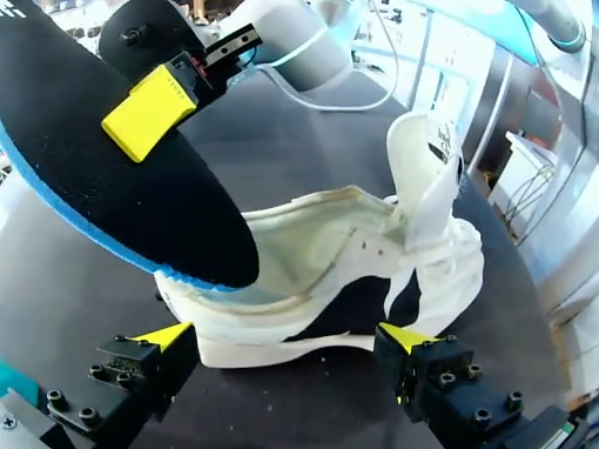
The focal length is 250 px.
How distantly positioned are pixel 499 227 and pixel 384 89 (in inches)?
23.96

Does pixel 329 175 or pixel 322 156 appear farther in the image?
pixel 322 156

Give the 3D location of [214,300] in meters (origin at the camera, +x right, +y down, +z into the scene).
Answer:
(-0.043, 0.039, 0.118)

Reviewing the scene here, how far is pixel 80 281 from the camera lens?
20.0 centimetres

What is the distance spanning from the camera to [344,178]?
0.347 meters

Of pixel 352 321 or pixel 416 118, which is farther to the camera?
pixel 352 321

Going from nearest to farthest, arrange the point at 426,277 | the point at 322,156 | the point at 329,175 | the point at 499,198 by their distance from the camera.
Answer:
the point at 426,277 → the point at 329,175 → the point at 322,156 → the point at 499,198

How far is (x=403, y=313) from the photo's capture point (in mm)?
154

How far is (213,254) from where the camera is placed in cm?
8.8

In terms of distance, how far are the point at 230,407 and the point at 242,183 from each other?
0.264m

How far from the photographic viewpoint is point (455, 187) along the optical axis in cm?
9.7

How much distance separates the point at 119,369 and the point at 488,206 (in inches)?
19.18

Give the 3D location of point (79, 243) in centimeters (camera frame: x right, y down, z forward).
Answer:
(-29.2, 2.3, 23.3)

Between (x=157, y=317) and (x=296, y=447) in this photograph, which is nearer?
(x=296, y=447)

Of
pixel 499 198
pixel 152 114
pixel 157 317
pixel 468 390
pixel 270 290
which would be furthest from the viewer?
pixel 499 198

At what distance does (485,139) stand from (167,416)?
2.189 meters

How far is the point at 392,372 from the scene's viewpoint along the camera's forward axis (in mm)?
82

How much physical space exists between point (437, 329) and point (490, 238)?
8.22 inches

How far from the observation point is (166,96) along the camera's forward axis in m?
0.080

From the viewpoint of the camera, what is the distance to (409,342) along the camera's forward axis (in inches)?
3.26

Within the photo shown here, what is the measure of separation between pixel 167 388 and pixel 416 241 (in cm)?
13.9

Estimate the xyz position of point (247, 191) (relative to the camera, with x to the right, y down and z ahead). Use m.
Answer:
(-0.067, -0.044, 0.315)

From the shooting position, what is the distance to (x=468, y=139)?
1.645 m
